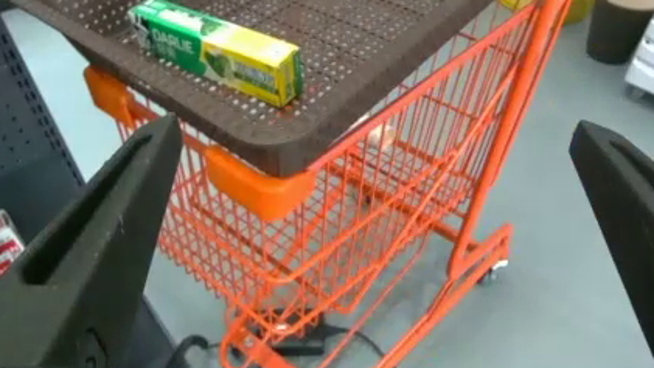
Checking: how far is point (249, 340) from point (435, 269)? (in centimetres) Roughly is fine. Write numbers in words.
forty-nine centimetres

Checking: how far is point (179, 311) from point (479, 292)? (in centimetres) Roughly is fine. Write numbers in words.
seventy centimetres

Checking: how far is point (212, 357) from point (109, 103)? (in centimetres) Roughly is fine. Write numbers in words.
seventy-five centimetres

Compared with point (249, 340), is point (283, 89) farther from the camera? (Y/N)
N

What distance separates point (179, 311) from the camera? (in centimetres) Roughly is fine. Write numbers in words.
one hundred seventeen centimetres

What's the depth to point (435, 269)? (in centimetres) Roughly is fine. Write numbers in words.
one hundred twenty-eight centimetres

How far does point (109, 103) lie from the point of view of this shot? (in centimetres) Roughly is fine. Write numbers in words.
fifty centimetres

